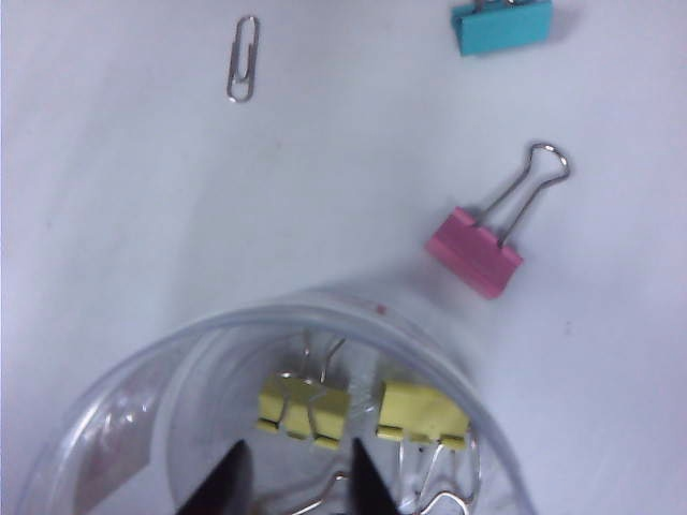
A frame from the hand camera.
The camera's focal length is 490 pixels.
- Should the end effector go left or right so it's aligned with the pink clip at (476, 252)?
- The answer is right.
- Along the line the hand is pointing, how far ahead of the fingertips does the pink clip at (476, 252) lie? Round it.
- Close to 6 cm.
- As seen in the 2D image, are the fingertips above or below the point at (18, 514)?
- In the 2D image, the fingertips are above the point at (18, 514).
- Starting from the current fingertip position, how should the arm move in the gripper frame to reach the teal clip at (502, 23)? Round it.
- Head 5 cm right, 7 cm up and 9 cm forward.
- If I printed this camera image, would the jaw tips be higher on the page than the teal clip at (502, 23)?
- No.
